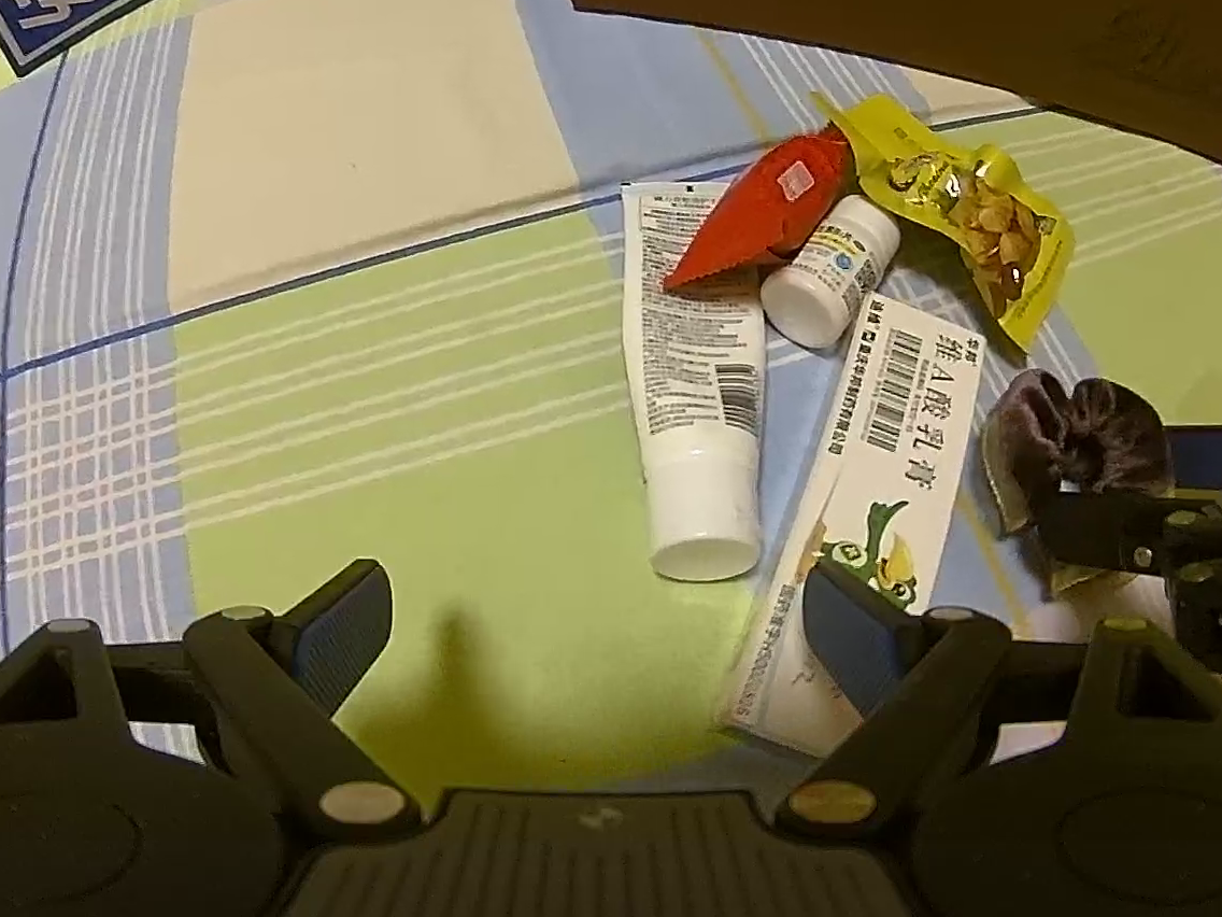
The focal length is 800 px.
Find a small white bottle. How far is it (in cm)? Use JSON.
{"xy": [835, 272], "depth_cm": 22.2}
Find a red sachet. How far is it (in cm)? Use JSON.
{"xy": [770, 202], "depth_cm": 22.1}
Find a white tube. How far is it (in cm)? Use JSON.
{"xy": [695, 364], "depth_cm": 22.1}
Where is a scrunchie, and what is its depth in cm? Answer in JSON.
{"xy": [1082, 418], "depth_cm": 19.2}
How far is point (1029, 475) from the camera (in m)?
0.193
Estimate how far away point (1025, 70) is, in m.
0.285
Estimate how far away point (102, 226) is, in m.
0.258
